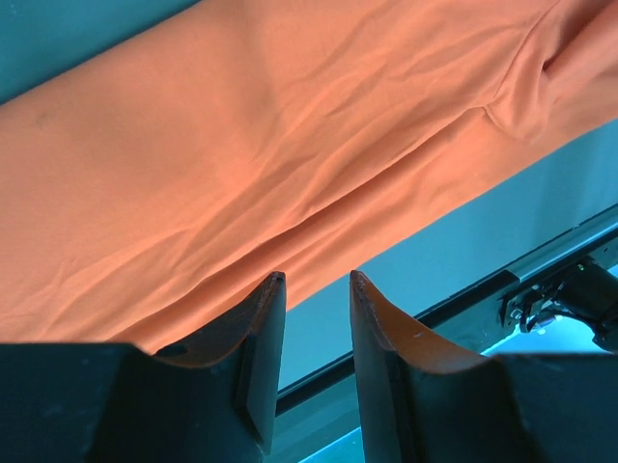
the spot at pixel (294, 108) camera range (centimetres)	18.8
the spot at pixel (269, 139) camera range (centimetres)	19.3
the spot at pixel (78, 42) camera range (centimetres)	14.0
the spot at pixel (135, 183) camera range (centimetres)	17.7
